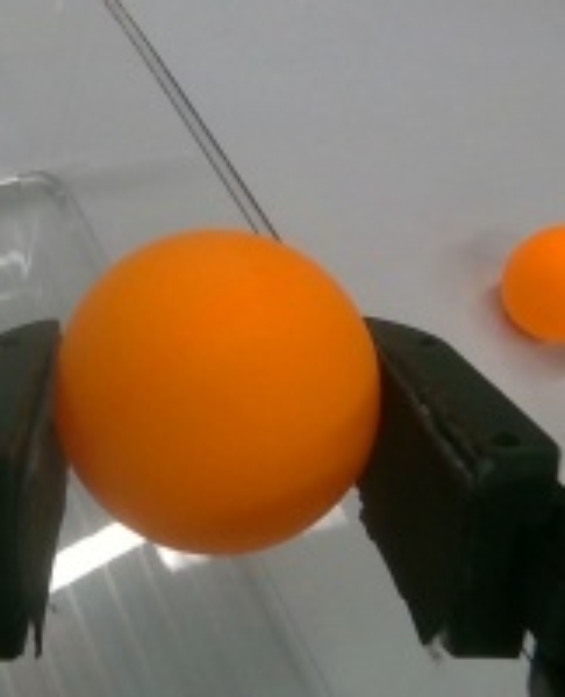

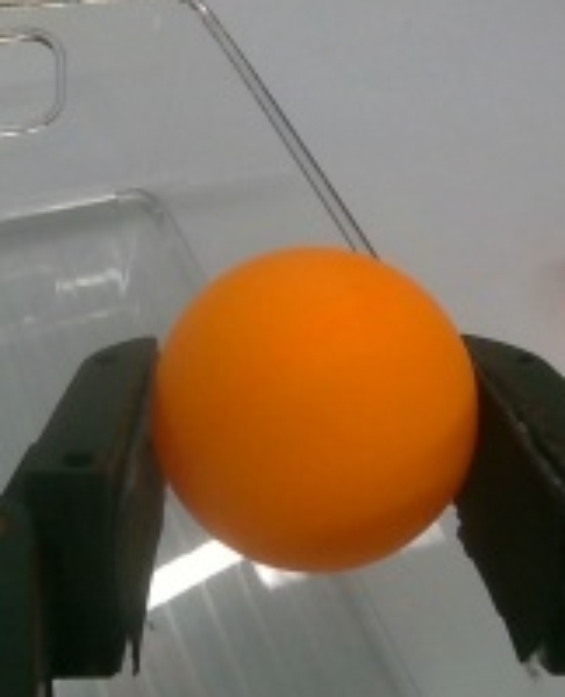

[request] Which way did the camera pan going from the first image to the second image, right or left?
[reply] left
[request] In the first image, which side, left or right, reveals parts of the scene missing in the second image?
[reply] right
